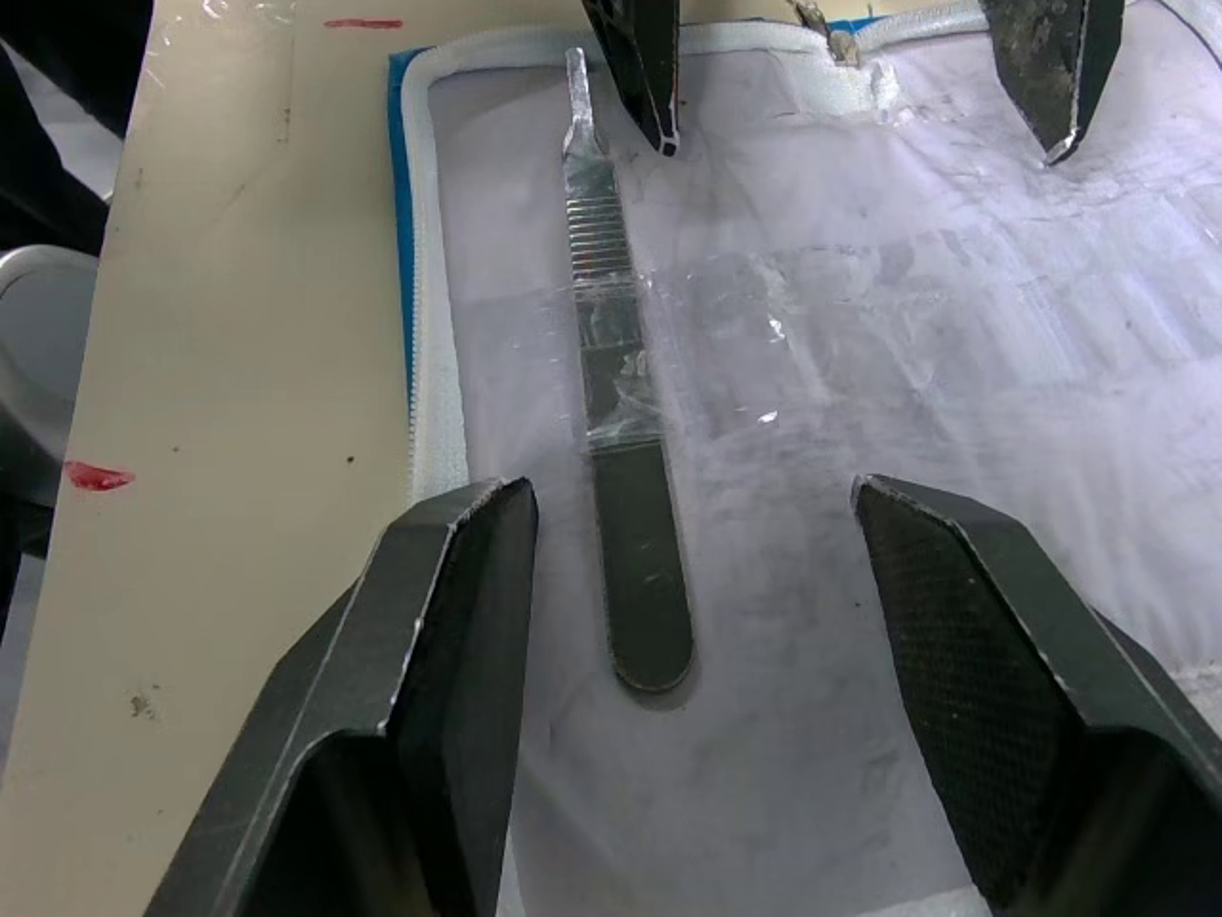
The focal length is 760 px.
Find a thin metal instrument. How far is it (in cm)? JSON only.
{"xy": [642, 564], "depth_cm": 10.4}
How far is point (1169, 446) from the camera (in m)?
0.116
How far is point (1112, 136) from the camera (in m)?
0.150
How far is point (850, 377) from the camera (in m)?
0.119
